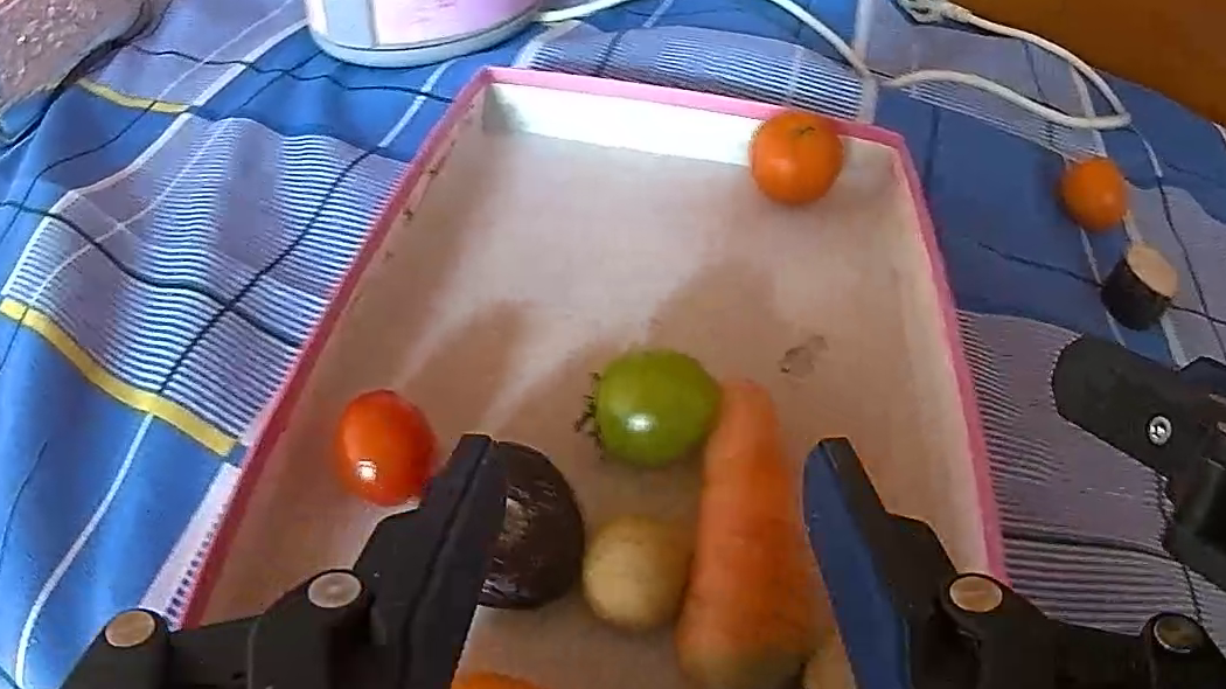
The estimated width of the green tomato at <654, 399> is 1.3 inches.
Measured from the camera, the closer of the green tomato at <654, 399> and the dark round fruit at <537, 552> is the dark round fruit.
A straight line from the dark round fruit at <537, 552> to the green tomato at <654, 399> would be 2.0 inches long.
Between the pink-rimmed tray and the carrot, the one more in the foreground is the carrot.
